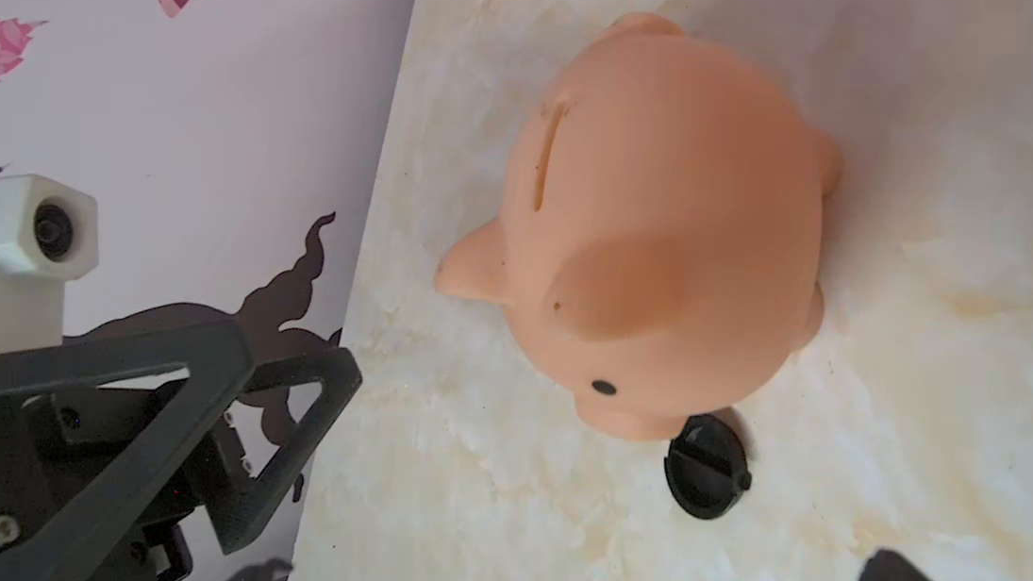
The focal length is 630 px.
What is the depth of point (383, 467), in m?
0.447
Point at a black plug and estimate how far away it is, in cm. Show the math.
Location: (708, 466)
Opposite edges: (674, 498), (738, 435)
Apparent size = sqrt((738 - 674)^2 + (498 - 435)^2) = 90 px
Physical size ≈ 3.6 cm
Distance from the camera = focal length * physical size / apparent size = 630 * 3.6 / 90 = 25.2 cm
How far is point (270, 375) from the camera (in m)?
0.251
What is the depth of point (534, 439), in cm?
32.8
